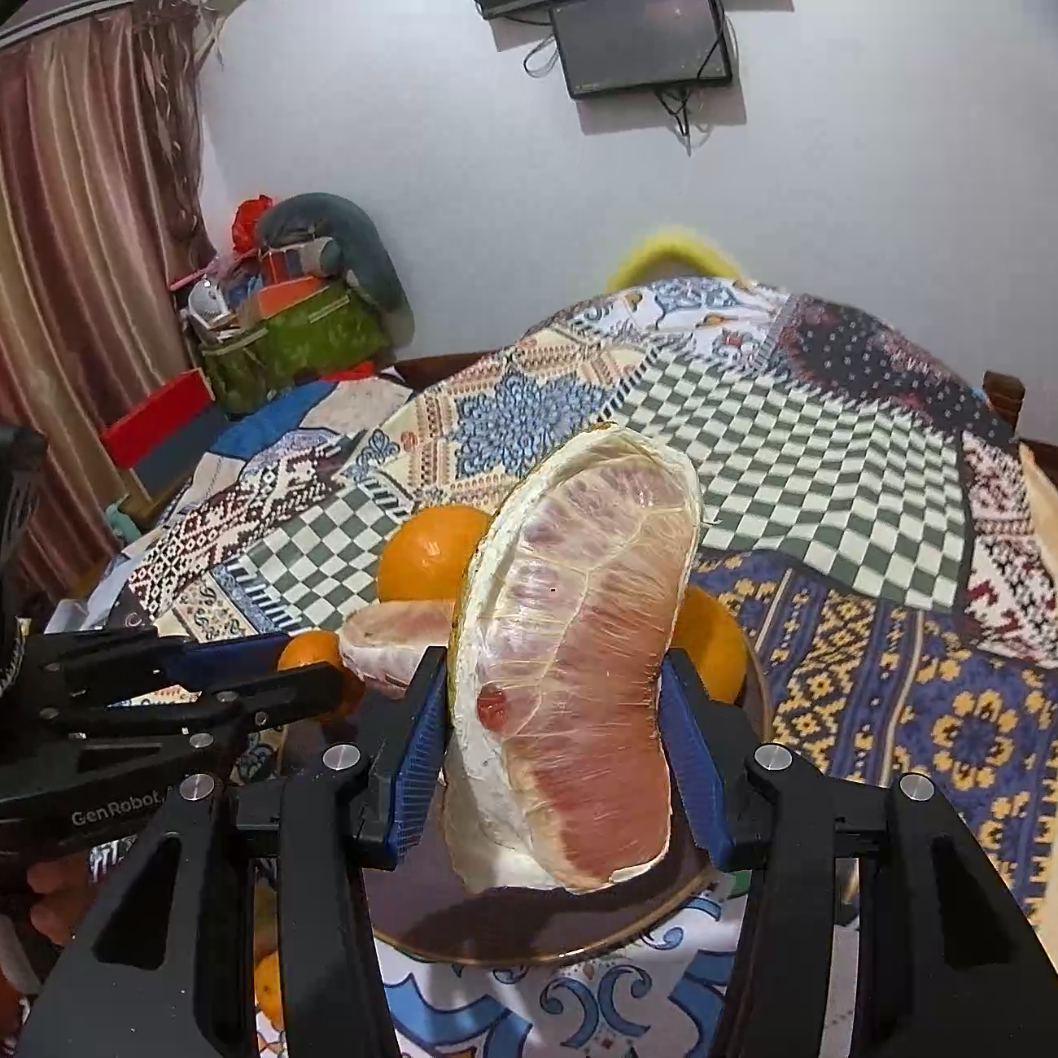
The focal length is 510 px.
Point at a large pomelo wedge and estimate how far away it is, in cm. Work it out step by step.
Location: (575, 668)
Edge pixels: (450, 650), (659, 671)
Apparent span = √((659 - 450)² + (671 - 650)²) = 210 px
Physical span ≈ 4.7 cm
Distance from the camera = focal length · physical span / apparent span = 510 · 4.7 / 210 = 11.4 cm
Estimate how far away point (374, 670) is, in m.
0.153
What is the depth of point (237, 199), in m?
1.379
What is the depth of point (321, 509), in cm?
31.2
